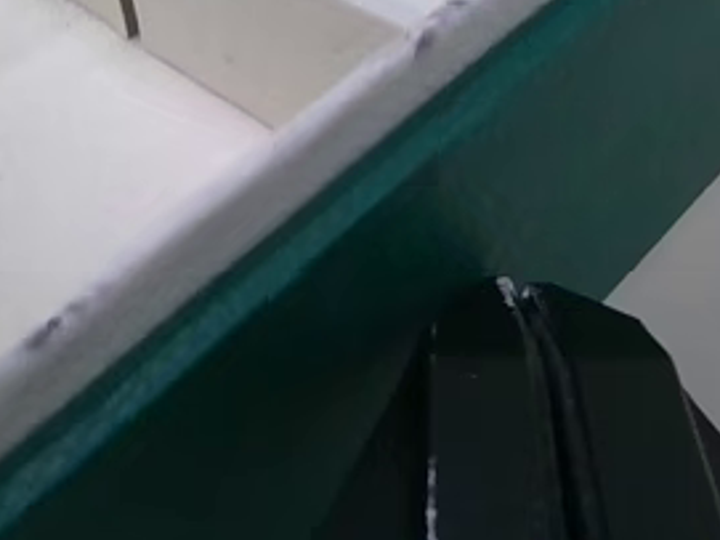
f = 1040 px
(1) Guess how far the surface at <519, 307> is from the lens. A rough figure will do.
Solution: 0.09 metres
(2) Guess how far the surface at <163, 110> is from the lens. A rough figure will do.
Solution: 0.16 metres
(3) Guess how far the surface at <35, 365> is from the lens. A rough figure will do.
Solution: 0.07 metres
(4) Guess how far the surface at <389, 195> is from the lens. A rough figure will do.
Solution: 0.08 metres
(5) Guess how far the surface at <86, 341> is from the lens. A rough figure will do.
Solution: 0.07 metres
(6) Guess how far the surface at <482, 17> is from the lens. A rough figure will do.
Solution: 0.08 metres
